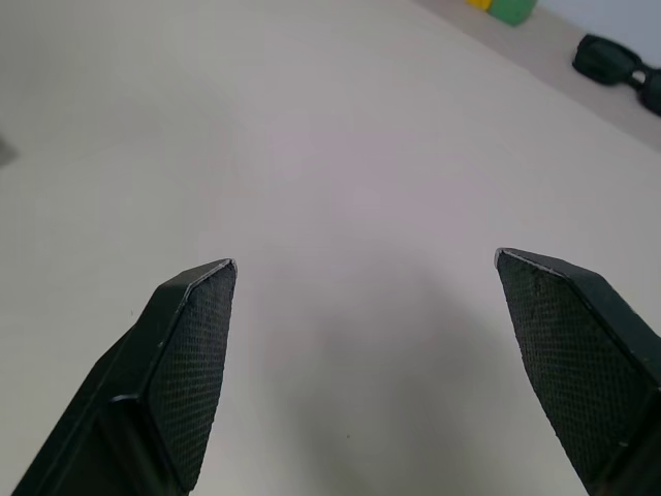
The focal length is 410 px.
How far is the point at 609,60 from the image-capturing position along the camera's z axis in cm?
41.9

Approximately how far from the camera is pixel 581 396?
69 millimetres

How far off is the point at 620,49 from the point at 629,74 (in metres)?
0.029

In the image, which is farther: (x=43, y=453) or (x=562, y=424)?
(x=562, y=424)

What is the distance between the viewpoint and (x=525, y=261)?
3.49 inches

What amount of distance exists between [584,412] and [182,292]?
2.84 inches

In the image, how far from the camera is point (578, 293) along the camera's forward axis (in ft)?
0.230

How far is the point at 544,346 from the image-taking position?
0.080 m

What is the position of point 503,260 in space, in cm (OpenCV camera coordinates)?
(4.4, 0.4, 10.0)

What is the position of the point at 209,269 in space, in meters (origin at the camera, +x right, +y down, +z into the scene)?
(-0.025, 0.005, 0.088)

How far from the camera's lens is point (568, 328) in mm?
72

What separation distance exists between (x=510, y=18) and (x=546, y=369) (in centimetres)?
51.3

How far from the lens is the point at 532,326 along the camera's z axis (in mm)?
85

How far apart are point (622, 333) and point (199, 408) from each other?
0.233 feet

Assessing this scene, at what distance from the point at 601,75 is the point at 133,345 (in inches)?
20.81

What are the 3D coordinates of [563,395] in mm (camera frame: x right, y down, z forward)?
(44, 27, 74)

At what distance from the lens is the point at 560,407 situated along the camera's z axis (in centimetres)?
7.5

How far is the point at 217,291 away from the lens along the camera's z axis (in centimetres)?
8.7

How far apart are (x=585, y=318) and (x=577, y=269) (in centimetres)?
1.3
